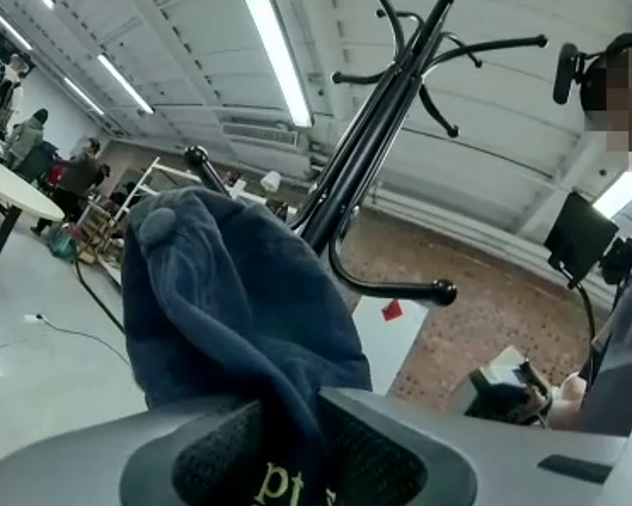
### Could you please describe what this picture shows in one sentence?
A tilted view of a large indoor workspace shows a navy blue cap held at a grey gripper in front of a black coat rack with curved hooks, with people and equipment in the background.

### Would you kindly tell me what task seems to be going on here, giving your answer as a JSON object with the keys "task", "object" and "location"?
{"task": "hanging a cap on a coat rack or taking it off", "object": "navy blue cap", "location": "black coat rack with curved hooks"}

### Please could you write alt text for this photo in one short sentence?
A gripper holds a dark blue cap beside a black coat rack in a workshop-like room.

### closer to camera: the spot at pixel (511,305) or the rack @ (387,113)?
The rack @ (387,113).

